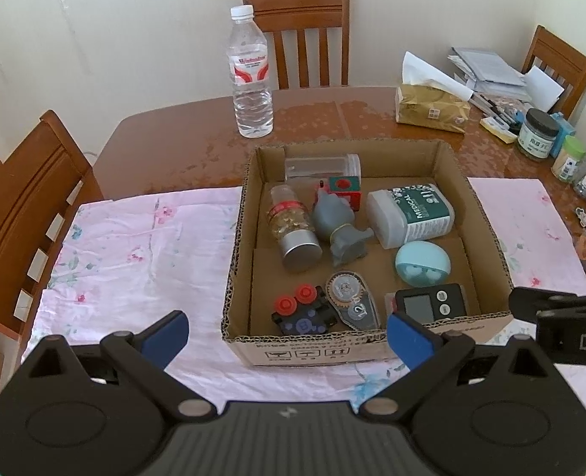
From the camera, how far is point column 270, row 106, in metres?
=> 0.478 metres
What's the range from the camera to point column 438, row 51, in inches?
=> 42.8 inches
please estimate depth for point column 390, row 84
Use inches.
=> 48.2 inches
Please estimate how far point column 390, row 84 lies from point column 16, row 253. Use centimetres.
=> 140.8 centimetres
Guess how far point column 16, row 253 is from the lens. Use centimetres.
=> 37.6 centimetres
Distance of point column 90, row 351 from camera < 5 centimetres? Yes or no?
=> no
